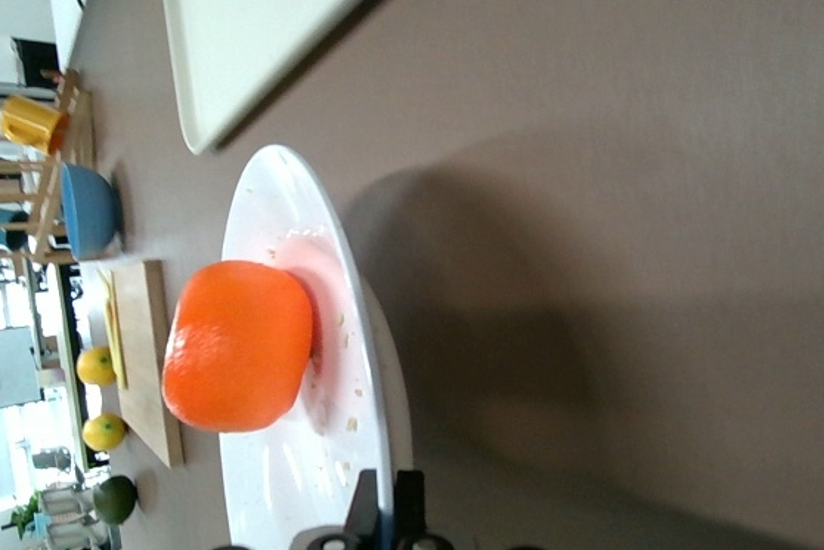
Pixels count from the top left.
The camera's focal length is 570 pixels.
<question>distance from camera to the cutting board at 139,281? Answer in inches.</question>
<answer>25.5 in</answer>
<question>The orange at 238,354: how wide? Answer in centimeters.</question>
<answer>5.9 cm</answer>
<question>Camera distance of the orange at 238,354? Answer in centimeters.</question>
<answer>23.7 cm</answer>
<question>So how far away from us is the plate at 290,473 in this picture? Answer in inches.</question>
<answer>11.3 in</answer>
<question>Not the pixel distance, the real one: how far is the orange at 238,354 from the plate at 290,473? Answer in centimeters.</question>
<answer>8.3 cm</answer>
